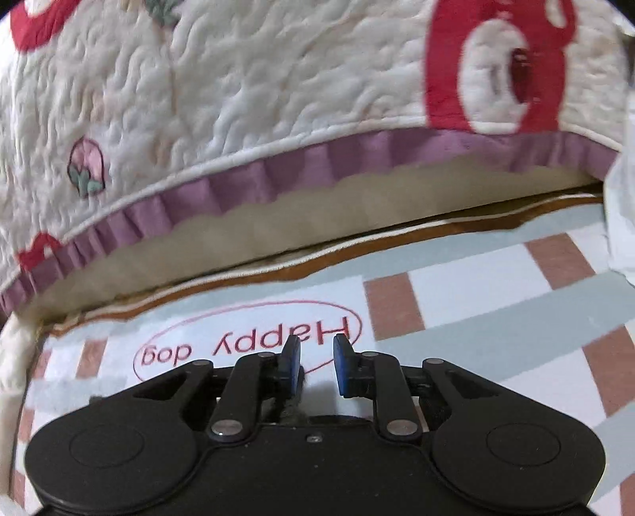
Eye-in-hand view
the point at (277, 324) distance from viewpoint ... 28 centimetres
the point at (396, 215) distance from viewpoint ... 31 centimetres
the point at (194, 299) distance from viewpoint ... 34 centimetres
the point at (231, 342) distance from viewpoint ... 28 centimetres
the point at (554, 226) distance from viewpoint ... 24 centimetres
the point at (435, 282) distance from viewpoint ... 25 centimetres
